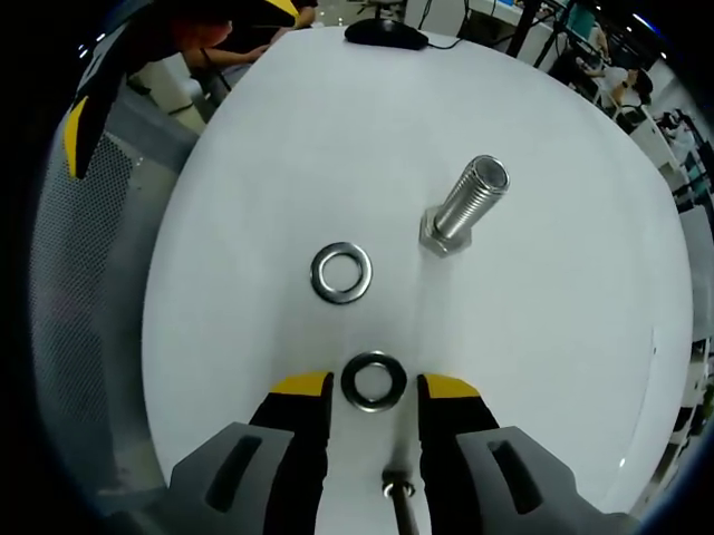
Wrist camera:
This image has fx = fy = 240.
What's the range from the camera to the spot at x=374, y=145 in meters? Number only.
0.16

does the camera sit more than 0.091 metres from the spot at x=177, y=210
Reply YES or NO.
YES

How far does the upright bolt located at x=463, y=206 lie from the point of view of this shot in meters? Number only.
0.10

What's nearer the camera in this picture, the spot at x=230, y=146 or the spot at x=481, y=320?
spot at x=481, y=320

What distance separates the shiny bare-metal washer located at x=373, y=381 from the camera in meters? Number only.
0.12

